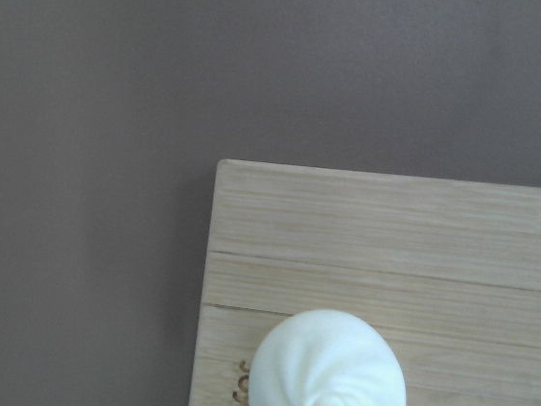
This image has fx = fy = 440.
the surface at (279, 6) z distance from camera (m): 0.22
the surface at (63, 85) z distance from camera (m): 0.23
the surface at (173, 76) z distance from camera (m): 0.22
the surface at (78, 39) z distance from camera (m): 0.23
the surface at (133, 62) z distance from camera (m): 0.22
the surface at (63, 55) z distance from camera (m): 0.23
